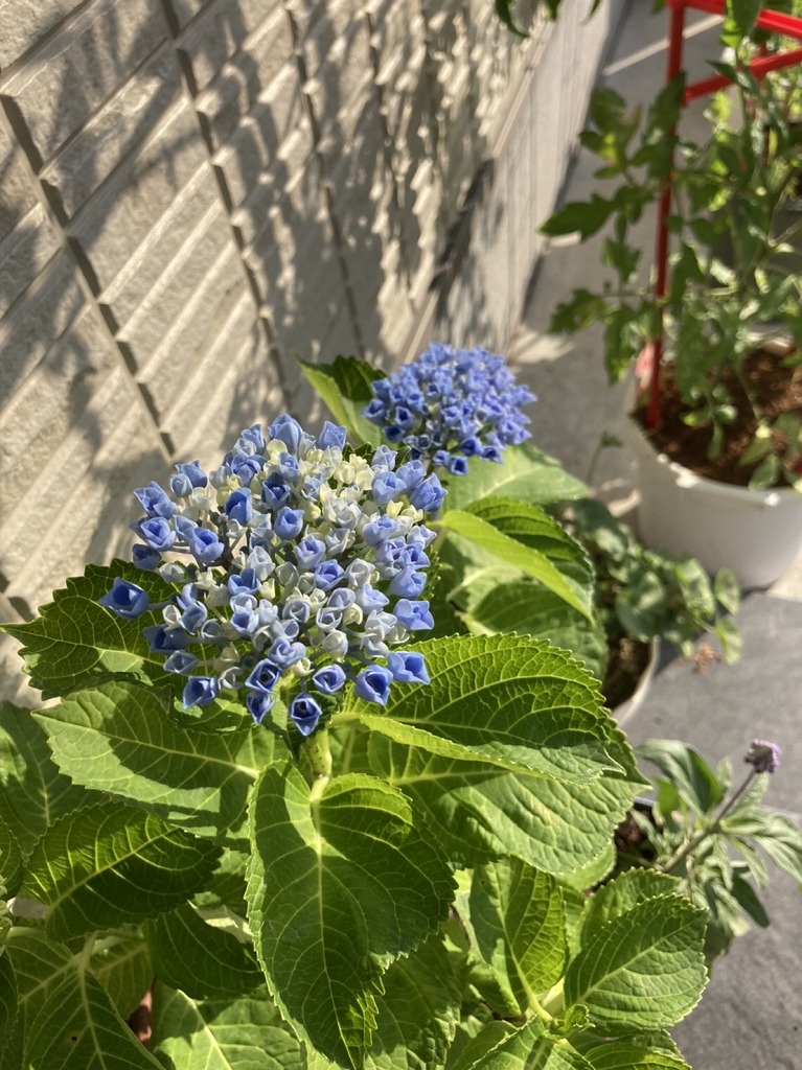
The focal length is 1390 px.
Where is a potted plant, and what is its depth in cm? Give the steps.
Location: (712, 834)
Edge pixels: (667, 740), (755, 924)
Size in the image = √((755 − 667)² + (924 − 740)²) = 204 px
Real size ≈ 12.6 cm
Distance from the camera = focal length × real size ÷ size in the image = 1390 × 12.6 ÷ 204 = 85.9 cm
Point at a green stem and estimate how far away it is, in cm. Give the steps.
Location: (706, 831)
Edge pixels: (664, 873), (755, 770)
Size in the image = √((755 − 664)² + (873 − 770)²) = 137 px
Real size ≈ 8.4 cm
Distance from the camera = focal length × real size ÷ size in the image = 1390 × 8.4 ÷ 137 = 85.2 cm
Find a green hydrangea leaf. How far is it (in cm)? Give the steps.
Location: (499, 708)
Edge pixels: (349, 696), (613, 723)
Size in the image = √((613 − 349)² + (723 − 696)²) = 265 px
Real size ≈ 11.5 cm
Distance from the camera = focal length × real size ÷ size in the image = 1390 × 11.5 ÷ 265 = 60.3 cm
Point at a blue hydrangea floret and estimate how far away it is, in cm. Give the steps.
Location: (285, 570)
Edge pixels: (113, 611), (434, 534)
Size in the image = √((434 − 113)² + (611 − 534)²) = 330 px
Real size ≈ 13.6 cm
Distance from the camera = focal length × real size ÷ size in the image = 1390 × 13.6 ÷ 330 = 57.3 cm
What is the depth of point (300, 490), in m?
0.586
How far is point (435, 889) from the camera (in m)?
0.590
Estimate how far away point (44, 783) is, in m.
0.658
